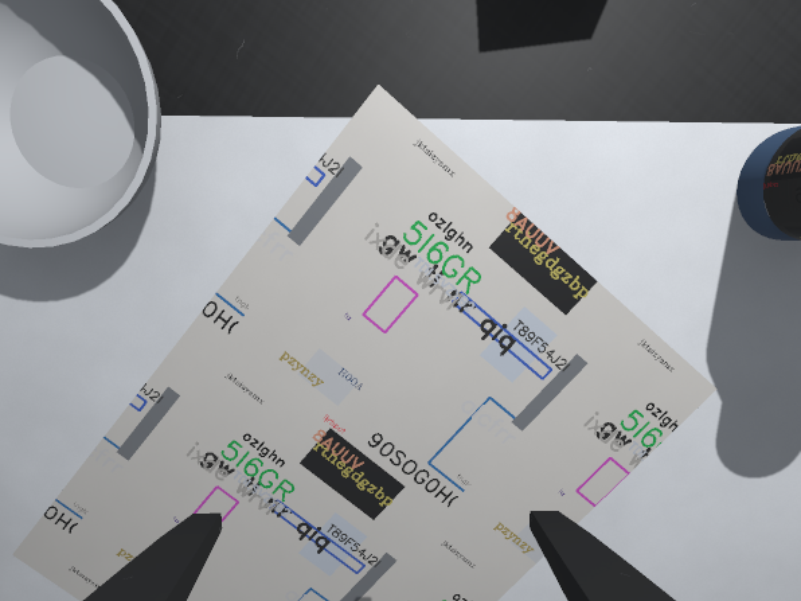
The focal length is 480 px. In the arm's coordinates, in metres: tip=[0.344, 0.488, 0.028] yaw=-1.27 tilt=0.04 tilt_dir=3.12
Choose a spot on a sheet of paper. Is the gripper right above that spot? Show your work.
Sheet of paper: pixel (374, 410)
Where the gripper would land: (377, 371)
Error right in the picture ≈ -0.002 m
Error up in the picture ≈ -0.019 m
Picture right, in the arm's axes = (cos(yaw), sin(yaw)) = (cos(-1.27), sin(-1.27)) = (0.296, -0.955)
Picture up, in the arm's axes = (-sin(yaw), cos(yaw)) = (0.955, 0.296)
Move = error right × picture right + error up × picture up = -0.002 × (0.296, -0.955) + (-0.019) × (0.955, 0.296) = (-0.019, -0.004) m
New position = tip + move = (0.344, 0.488) + (-0.019, -0.004) = (0.325, 0.484) m
Length of the move = √((-0.019)² + (-0.004)²) = 0.019 m
Lined up (within 0.02 m)? 0.019 < 0.02, so yes
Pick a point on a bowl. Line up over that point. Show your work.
Bowl: pixel (43, 118)
Where the gripper would land: (377, 371)
Error right in the picture ≈ -0.143 m
Error up in the picture ≈ 0.114 m
Picture right, in the arm's axes = (cos(yaw), sin(yaw)) = (cos(-1.27), sin(-1.27)) = (0.296, -0.955)
Picture up, in the arm's axes = (-sin(yaw), cos(yaw)) = (0.955, 0.296)
Move = error right × picture right + error up × picture up = -0.143 × (0.296, -0.955) + 0.114 × (0.955, 0.296) = (0.067, 0.170) m
New position = tip + move = (0.344, 0.488) + (0.067, 0.170) = (0.411, 0.658) m
Length of the move = √(0.067² + 0.170²) = 0.183 m
Lined up to begin with (within 0.02 m)? 0.183 ≥ 0.02, so no
